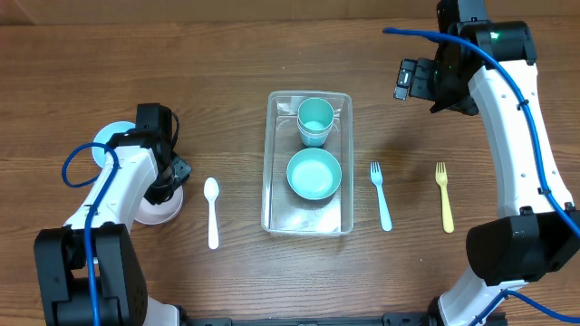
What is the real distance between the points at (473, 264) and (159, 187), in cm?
53.9
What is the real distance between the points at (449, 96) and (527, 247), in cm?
28.3
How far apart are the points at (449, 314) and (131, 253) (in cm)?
49.4
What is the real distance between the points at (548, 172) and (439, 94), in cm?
24.2
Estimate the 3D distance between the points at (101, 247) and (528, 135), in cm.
47.7
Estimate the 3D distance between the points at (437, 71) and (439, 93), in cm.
4.0
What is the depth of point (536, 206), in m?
0.435
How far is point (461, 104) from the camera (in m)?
0.670
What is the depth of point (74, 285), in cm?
45.5
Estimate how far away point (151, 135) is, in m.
0.621
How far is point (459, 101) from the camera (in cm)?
67.0
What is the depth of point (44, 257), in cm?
43.0
